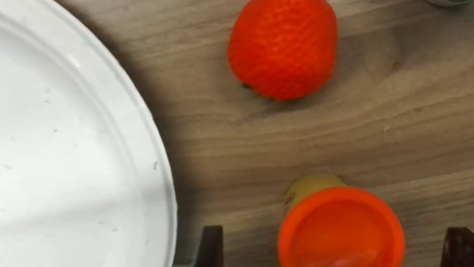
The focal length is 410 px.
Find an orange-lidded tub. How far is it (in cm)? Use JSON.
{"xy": [340, 247], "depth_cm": 16.4}
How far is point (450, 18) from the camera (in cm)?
19.3
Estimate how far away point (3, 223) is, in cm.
21.5
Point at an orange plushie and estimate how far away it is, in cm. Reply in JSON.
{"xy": [283, 42], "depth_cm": 15.3}
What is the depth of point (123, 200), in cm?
21.0
